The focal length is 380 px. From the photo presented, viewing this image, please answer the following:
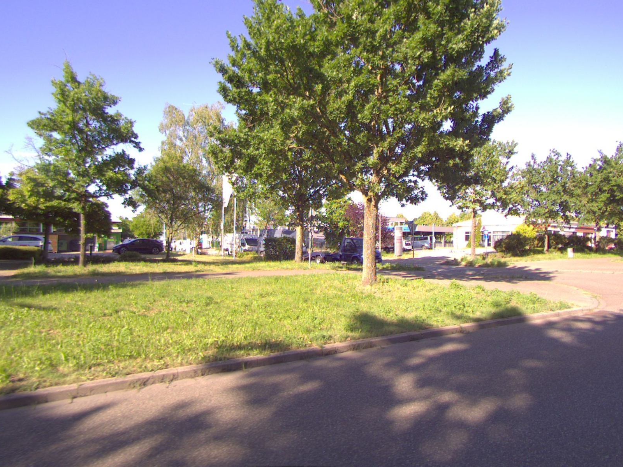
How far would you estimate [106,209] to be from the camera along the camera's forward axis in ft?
63.5

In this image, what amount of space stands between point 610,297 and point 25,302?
598 inches

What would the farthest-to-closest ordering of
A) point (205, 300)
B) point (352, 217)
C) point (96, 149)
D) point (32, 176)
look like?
1. point (352, 217)
2. point (32, 176)
3. point (96, 149)
4. point (205, 300)

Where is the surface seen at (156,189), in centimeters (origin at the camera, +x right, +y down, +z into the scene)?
(-710, -193, 1724)

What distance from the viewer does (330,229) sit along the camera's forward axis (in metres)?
51.6

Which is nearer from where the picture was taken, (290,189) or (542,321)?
(542,321)

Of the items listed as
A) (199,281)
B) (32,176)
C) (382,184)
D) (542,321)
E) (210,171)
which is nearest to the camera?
(542,321)

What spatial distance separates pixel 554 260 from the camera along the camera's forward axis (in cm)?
2876

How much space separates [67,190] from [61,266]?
2921 millimetres

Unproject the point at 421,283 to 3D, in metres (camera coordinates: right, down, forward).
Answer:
(3.46, 1.52, 12.27)

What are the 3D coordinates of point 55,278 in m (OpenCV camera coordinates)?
(-8.32, 1.39, 12.05)

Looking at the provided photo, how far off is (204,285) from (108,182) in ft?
25.7

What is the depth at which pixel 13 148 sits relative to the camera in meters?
14.3

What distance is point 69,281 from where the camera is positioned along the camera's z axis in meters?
10.7

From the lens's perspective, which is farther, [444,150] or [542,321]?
[444,150]

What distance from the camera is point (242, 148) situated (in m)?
12.6

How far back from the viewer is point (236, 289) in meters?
10.6

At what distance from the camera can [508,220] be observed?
64567 millimetres

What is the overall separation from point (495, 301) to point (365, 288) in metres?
3.57

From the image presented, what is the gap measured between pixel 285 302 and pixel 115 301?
3866 millimetres

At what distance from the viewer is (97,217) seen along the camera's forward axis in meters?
18.1

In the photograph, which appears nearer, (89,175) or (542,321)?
(542,321)

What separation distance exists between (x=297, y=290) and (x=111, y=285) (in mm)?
5333
